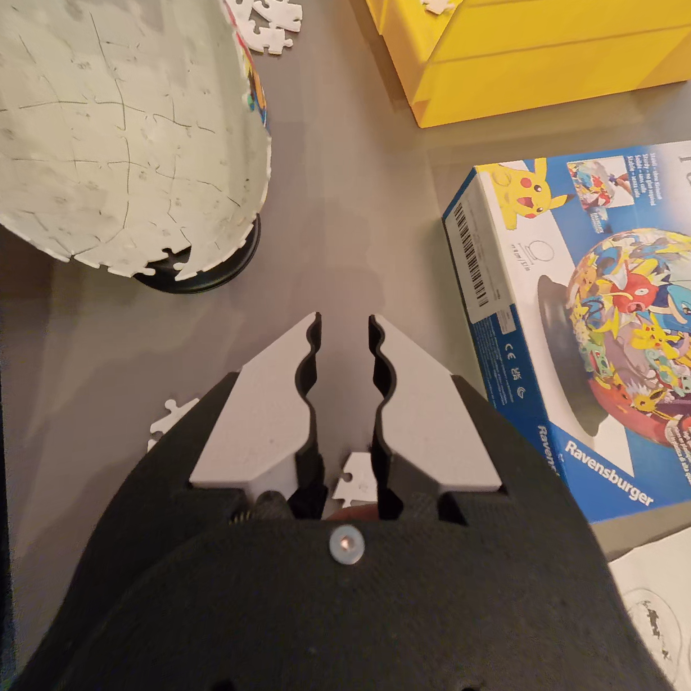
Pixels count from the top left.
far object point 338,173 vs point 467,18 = point 338,173
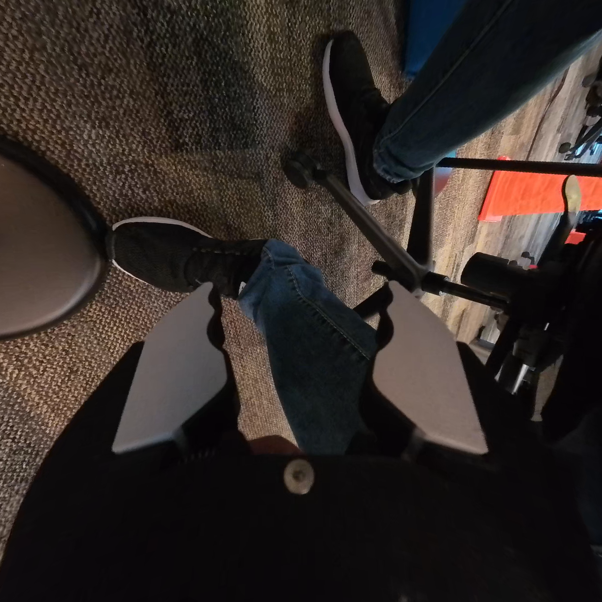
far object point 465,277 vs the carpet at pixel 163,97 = point 465,277
